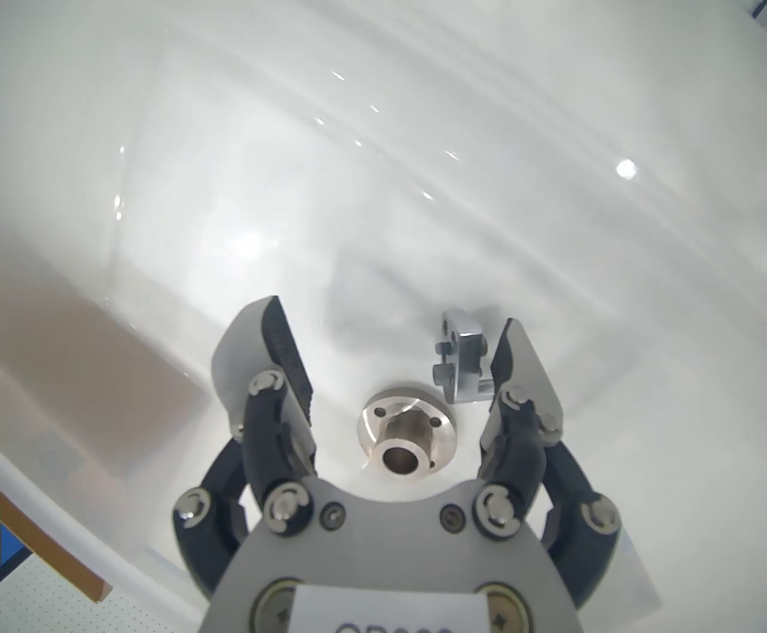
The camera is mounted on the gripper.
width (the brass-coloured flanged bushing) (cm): 5.7
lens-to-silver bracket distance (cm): 11.7
